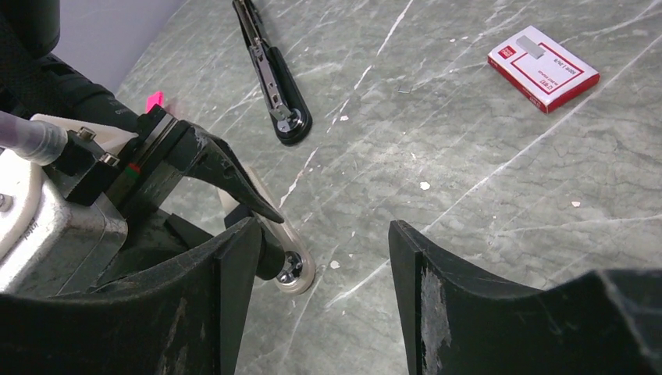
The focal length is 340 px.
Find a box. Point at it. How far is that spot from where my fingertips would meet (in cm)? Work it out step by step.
Where the fingertips would meet: at (324, 228), depth ≈ 14.9 cm
Box: at (548, 73), depth ≈ 24.2 cm
Ahead = object depth − fingertip depth = 24.2 − 14.9 = 9.3 cm
Right of the fingertips ≈ 15.8 cm
Down from the fingertips ≈ -10.0 cm
Straight-line distance = √(ahead² + right² + down²) = √(9.3² + 15.8² + (-10.0)²) = 20.9 cm
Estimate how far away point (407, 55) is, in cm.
32.6
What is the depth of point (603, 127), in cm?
22.2
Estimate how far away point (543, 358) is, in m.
0.044
